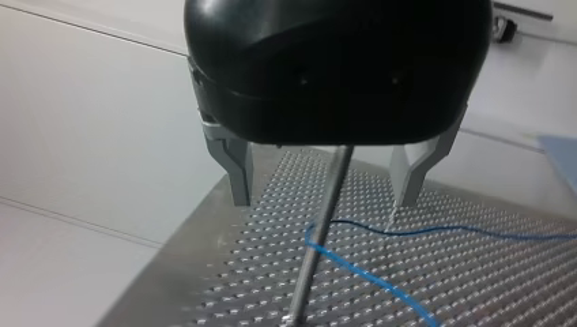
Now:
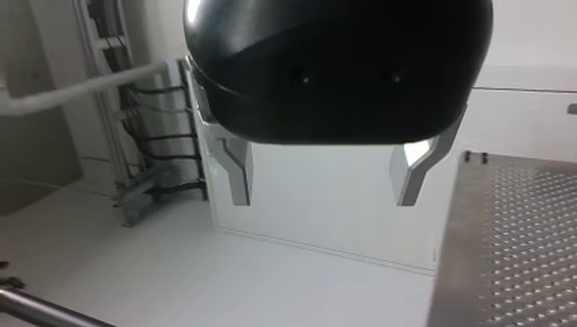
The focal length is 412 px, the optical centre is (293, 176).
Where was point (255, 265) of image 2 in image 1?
[30, 244]
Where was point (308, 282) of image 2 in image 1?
[94, 269]
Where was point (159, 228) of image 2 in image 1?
out of view
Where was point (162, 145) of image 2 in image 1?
out of view
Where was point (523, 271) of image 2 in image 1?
[269, 246]
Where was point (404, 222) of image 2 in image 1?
hidden
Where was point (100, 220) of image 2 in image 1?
out of view
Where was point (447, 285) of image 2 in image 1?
[175, 252]
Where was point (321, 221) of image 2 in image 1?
[125, 202]
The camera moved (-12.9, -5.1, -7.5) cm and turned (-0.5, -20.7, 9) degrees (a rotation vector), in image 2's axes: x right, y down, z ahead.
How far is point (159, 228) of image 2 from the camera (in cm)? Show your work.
Same point in image 1: out of view, so can't triangulate
Depth by eye: about 191.7 cm
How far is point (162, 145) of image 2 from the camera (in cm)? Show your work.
Same point in image 1: out of view, so can't triangulate
Depth by eye: about 203.8 cm
